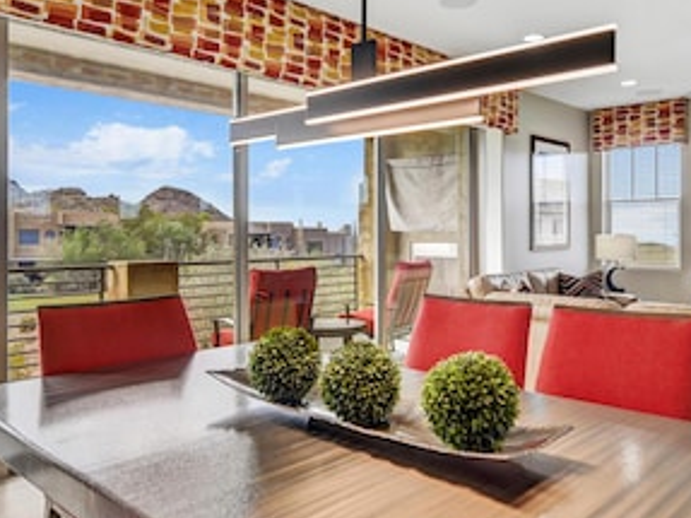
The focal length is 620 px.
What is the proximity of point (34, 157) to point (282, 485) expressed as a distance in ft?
9.52

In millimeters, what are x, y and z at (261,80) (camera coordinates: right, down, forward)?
(-560, -1220, 4155)

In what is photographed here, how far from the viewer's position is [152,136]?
13.2 feet

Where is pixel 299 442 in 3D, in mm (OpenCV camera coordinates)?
(-97, 401, 1405)

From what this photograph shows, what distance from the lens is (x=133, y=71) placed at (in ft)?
12.6

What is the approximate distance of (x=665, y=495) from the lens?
1081mm

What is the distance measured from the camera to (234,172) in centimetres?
390

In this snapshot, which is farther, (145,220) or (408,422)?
(145,220)

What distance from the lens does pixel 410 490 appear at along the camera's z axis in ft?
3.69

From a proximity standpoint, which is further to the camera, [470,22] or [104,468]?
[470,22]

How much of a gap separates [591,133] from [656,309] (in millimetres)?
4449

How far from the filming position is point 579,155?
7.09 meters

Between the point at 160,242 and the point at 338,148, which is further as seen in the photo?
the point at 338,148

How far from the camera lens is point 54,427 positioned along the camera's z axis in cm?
151

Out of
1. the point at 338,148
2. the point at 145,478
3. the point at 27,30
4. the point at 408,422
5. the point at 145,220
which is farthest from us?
the point at 338,148

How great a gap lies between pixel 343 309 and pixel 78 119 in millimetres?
2611

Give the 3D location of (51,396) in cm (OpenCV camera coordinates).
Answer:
(-81, 37, 178)

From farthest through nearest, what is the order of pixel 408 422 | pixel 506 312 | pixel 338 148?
1. pixel 338 148
2. pixel 506 312
3. pixel 408 422

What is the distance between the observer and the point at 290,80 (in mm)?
4096

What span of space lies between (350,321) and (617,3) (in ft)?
9.27

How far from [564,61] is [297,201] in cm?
367

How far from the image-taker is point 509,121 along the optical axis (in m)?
5.75

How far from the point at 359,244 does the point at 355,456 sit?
13.6 feet
